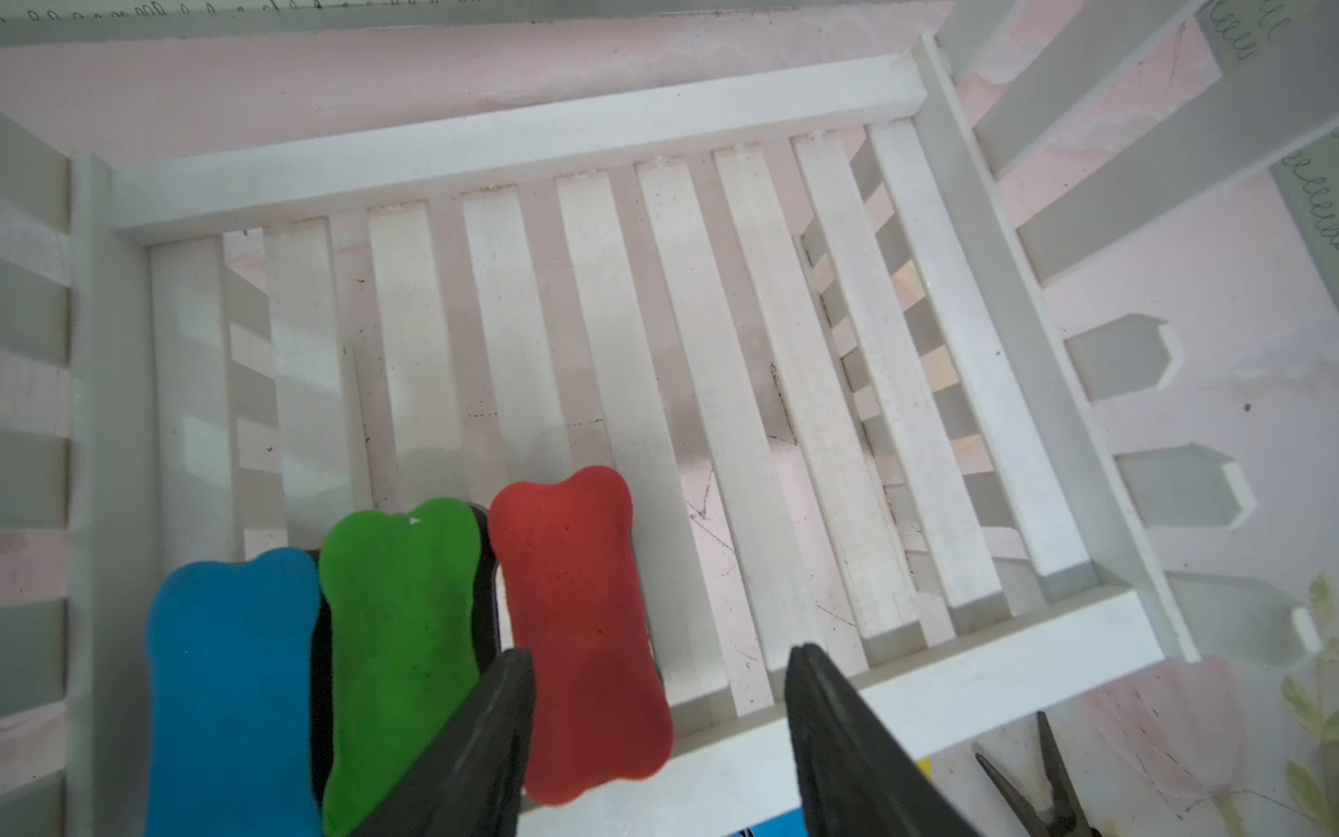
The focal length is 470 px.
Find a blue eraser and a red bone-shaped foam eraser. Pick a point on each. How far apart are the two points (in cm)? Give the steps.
Blue eraser: pixel (233, 688), depth ≈ 10.7 cm
Red bone-shaped foam eraser: pixel (579, 629), depth ≈ 11.5 cm
Gap across the image ≈ 7.8 cm
Depth gap = 11.5 − 10.7 = 0.8 cm
Distance = √(gap across the image² + depth gap²) = √(7.8² + 0.8²) = 7.8 cm
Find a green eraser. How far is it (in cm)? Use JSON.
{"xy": [398, 652], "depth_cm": 11.1}
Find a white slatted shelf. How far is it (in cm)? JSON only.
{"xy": [508, 130], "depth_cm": 15.7}
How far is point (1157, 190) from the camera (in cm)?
12.2
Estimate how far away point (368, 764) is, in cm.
10.5
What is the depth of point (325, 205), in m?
0.150
